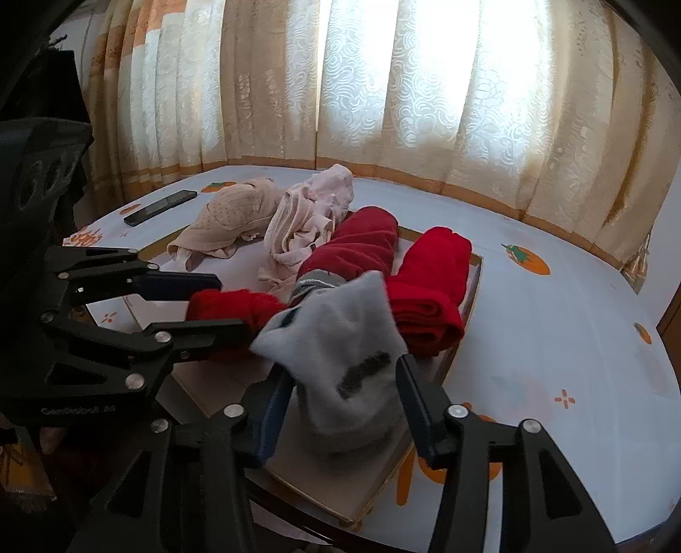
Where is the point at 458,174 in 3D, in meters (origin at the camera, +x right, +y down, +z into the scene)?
(0.230, -0.240, 0.456)

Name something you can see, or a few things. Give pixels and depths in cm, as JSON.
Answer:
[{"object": "grey sock", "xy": [341, 340], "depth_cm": 10.7}]

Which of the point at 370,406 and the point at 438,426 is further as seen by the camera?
the point at 370,406

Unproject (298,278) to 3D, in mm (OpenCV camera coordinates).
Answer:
(-29, -9, 166)

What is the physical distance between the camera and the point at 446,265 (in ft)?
0.580

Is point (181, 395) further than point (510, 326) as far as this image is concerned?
No

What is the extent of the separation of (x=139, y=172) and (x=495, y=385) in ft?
4.550

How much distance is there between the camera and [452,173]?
0.462 m

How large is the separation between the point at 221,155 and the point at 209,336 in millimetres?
793

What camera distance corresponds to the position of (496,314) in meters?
0.210

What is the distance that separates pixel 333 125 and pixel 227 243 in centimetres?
41.3

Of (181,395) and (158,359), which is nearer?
(158,359)

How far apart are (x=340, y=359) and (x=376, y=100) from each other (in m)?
0.533

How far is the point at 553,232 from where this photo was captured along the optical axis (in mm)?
410

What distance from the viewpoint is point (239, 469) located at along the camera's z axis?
0.187 feet

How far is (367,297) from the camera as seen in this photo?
0.110 meters

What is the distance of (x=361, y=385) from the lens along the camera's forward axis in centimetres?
10.8

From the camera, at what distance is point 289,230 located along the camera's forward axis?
0.730 feet
